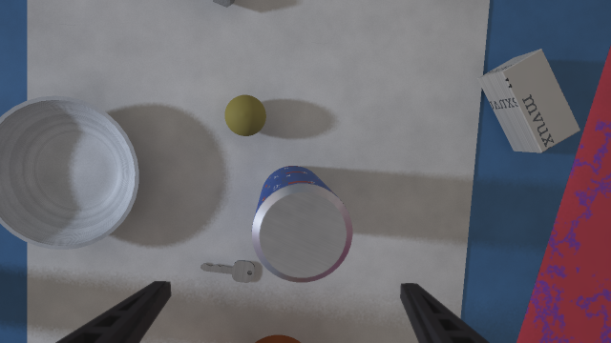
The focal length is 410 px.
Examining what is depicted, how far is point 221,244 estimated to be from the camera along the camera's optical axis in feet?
1.128

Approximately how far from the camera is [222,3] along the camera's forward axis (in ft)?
1.026

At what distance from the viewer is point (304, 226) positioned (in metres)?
0.211

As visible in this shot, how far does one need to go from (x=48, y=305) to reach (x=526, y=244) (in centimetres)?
41.1

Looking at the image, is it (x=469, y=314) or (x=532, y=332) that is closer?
(x=469, y=314)

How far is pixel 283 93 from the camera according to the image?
0.337 meters

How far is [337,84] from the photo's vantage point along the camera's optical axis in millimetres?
339

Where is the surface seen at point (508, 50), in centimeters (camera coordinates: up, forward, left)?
(10.2, 34.8, -17.2)

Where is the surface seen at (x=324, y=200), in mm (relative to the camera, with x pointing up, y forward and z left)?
(-15, 211, -10)

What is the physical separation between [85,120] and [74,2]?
0.305ft

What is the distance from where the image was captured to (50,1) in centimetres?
31.8

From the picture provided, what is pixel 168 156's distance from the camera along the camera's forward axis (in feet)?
1.097

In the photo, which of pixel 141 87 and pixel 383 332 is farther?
pixel 383 332

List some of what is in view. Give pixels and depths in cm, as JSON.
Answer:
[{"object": "key", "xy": [235, 270], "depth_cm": 34.3}, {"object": "bowl", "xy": [64, 172], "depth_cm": 32.6}, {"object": "can", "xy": [300, 226], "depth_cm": 21.1}, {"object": "box", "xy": [529, 103], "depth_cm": 31.2}, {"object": "ball", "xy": [245, 115], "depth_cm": 30.4}]

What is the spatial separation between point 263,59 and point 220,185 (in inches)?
4.28

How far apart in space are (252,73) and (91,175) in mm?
152

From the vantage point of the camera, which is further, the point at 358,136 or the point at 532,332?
the point at 532,332

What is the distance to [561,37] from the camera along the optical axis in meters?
0.351
